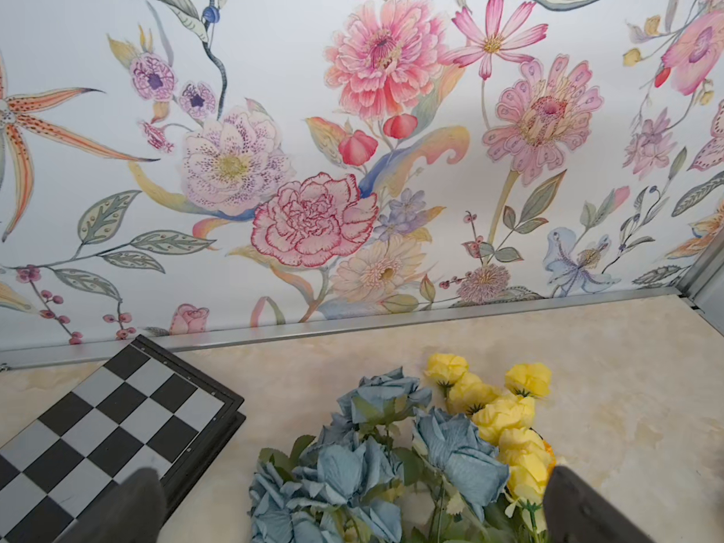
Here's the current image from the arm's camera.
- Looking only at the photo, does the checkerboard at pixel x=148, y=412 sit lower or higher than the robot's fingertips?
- Higher
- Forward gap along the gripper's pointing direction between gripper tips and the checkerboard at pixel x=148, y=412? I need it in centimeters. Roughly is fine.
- 24 centimetres
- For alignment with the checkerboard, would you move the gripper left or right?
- Left
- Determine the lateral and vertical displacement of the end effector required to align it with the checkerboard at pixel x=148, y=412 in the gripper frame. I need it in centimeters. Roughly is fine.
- 21 centimetres left, 22 centimetres down
